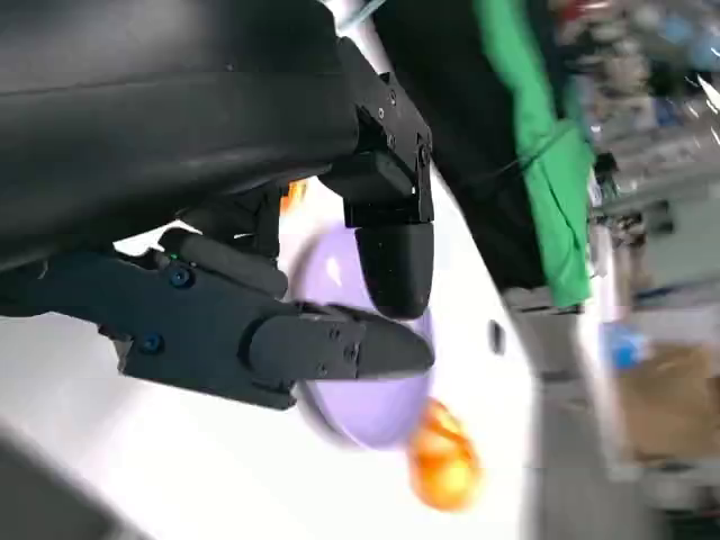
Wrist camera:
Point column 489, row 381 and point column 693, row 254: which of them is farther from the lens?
point column 693, row 254
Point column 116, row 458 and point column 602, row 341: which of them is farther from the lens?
point column 602, row 341
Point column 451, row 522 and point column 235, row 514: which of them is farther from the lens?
point column 451, row 522
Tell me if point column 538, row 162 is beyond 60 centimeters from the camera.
yep
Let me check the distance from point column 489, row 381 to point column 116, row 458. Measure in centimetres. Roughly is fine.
52 centimeters
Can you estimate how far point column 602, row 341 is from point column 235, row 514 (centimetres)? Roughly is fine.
118 centimeters
